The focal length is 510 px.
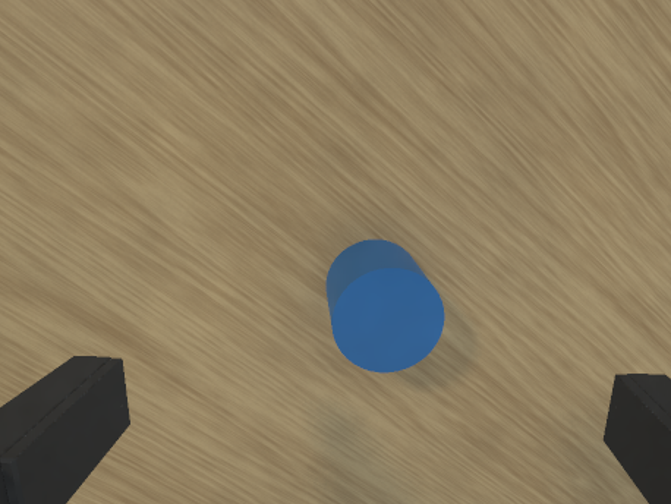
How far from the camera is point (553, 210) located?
179 mm

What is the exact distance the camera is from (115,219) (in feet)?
0.555

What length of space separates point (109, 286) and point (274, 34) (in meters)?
0.097

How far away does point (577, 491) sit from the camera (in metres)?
0.215

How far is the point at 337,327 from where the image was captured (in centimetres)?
15.0

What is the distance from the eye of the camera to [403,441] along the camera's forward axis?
20.1 cm

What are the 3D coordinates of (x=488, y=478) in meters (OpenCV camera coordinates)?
(0.065, 0.096, 0.209)

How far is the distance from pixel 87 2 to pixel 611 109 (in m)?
0.165

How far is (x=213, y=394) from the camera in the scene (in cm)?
18.9

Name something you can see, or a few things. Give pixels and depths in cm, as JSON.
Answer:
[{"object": "cylinder", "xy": [383, 306], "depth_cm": 14.9}]

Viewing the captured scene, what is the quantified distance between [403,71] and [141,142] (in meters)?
0.084

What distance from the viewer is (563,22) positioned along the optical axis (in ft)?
0.531

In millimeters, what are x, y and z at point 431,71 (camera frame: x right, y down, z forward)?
(30, -57, 163)

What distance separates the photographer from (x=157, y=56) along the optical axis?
15.7 centimetres
